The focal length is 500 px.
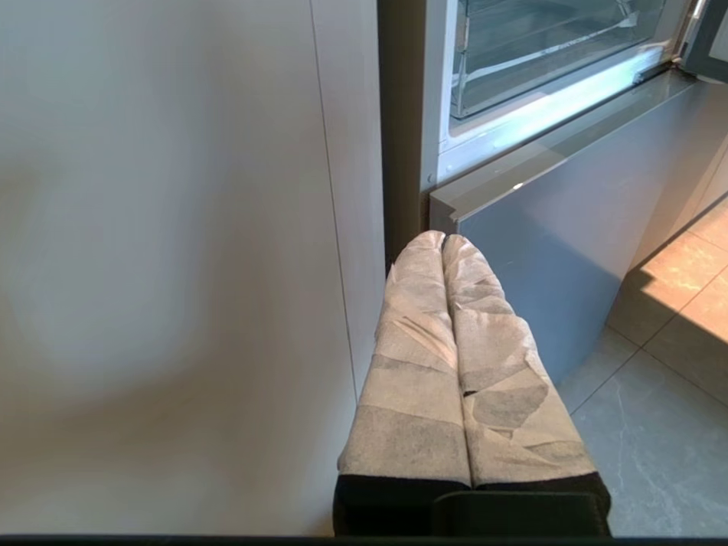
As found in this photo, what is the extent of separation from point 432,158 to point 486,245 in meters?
0.125

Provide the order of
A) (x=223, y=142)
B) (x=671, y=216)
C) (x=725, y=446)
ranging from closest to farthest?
1. (x=223, y=142)
2. (x=725, y=446)
3. (x=671, y=216)

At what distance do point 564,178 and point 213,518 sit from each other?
2.171ft

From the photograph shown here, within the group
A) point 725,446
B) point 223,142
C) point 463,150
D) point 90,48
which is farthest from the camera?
point 725,446

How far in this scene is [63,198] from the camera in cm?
34.9

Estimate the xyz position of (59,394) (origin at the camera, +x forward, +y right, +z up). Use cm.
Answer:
(43.3, -25.4, -10.2)

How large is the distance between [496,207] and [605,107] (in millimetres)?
296

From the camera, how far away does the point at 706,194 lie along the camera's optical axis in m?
1.524

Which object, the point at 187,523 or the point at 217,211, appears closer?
the point at 217,211

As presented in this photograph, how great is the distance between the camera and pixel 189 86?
1.181 ft

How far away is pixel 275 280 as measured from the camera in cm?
52.3

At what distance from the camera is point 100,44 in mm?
313

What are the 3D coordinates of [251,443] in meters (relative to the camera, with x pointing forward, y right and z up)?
(0.657, -0.145, -0.220)

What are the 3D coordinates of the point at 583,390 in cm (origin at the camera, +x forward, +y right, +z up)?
(125.7, 57.1, -30.3)

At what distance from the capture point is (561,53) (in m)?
0.681

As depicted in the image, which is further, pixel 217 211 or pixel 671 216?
pixel 671 216

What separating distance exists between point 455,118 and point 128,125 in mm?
340

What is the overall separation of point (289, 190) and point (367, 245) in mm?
150

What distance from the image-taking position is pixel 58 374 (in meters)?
0.422

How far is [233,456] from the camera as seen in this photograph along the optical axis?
649 millimetres

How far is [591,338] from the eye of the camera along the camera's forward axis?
3.962 ft

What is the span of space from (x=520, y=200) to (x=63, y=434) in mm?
528

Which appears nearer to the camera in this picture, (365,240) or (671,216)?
(365,240)
